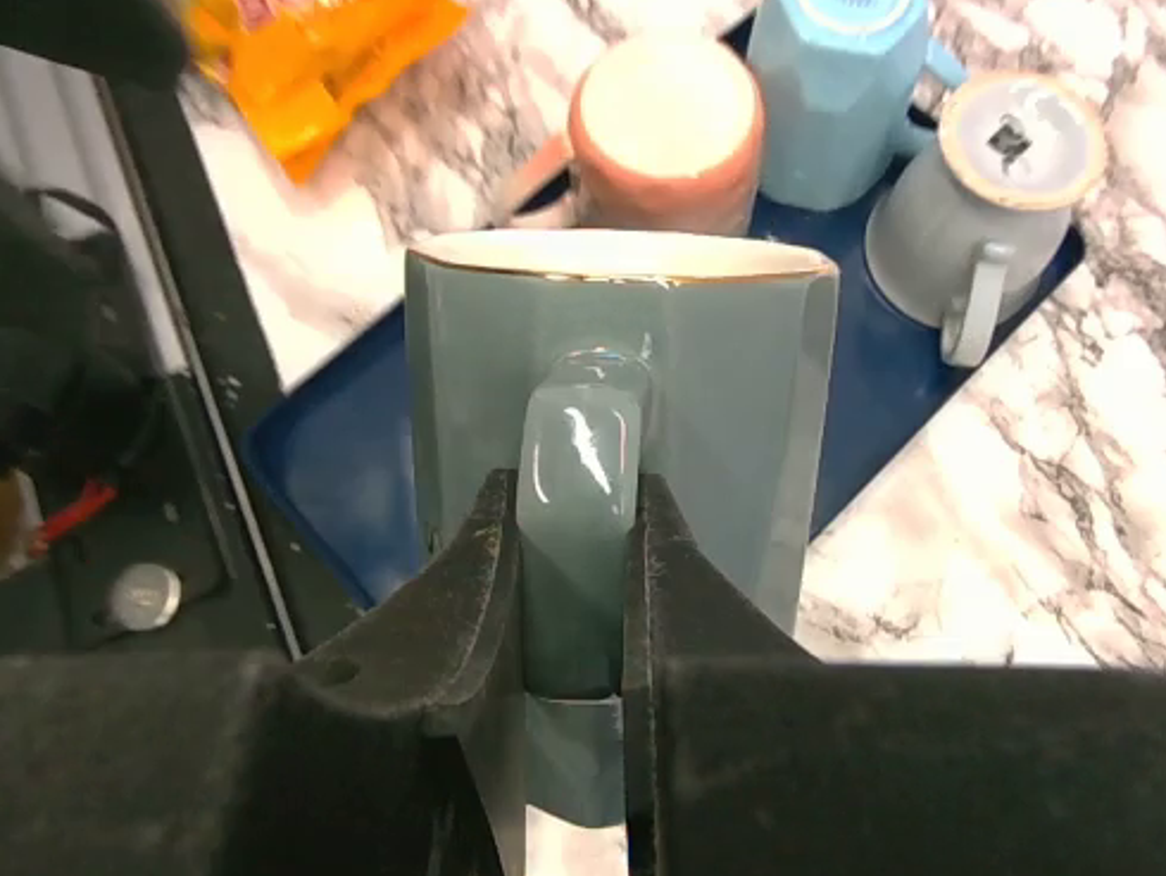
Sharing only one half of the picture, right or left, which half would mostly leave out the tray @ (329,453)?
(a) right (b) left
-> (a)
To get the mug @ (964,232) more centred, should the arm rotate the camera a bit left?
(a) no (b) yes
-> (a)
